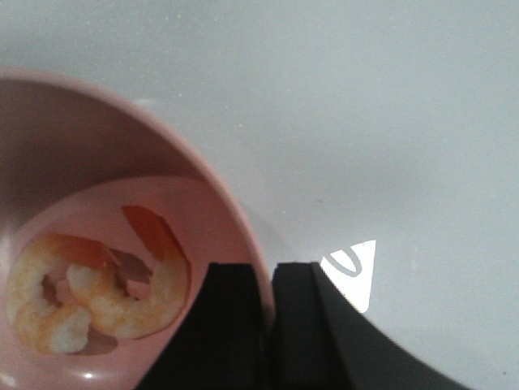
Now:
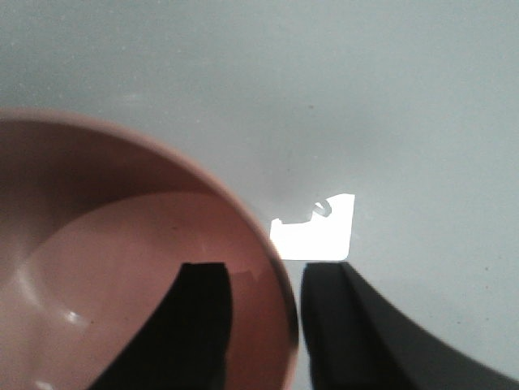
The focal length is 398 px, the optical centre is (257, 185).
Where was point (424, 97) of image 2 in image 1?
[432, 195]
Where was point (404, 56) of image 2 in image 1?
[411, 154]
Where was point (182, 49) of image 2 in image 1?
[193, 140]
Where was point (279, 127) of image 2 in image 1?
[285, 217]
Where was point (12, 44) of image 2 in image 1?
hidden
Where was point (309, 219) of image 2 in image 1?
hidden
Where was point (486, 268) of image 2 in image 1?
[500, 372]
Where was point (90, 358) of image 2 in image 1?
out of view
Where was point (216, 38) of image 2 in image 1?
[227, 131]
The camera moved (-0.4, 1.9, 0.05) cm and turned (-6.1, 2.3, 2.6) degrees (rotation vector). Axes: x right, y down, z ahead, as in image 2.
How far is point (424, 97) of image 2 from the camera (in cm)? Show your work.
Same point in image 1: (432, 195)
Lens distortion: small
Without the rotation = (432, 195) rotated by (6.1, -2.3, -2.6) degrees = (413, 145)
Parallax in y = 145 − 97 = 48 px
Pixels from centre = 145 − 185 = -40 px
Depth = (focal length × move down − pixels from centre × move ahead) / parallax = (398 × 1.9 − (-40) × 0.05) / 48 = (756.2 − (-2)) / 48 = 758.2 / 48 = 15.8 cm
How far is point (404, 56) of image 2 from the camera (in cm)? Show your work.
Same point in image 1: (411, 154)
Lens distortion: small
Without the rotation = (411, 154) rotated by (6.1, -2.3, -2.6) degrees = (393, 105)
Parallax in y = 105 − 56 = 49 px
Pixels from centre = 105 − 185 = -80 px
Depth = (focal length × move down − pixels from centre × move ahead) / parallax = (398 × 1.9 − (-80) × 0.05) / 49 = (756.2 − (-4)) / 49 = 760.2 / 49 = 15.5 cm
